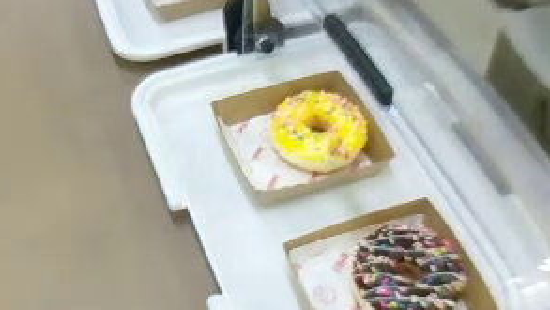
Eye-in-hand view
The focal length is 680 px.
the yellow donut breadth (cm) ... 9.0
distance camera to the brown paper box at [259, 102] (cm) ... 68.6
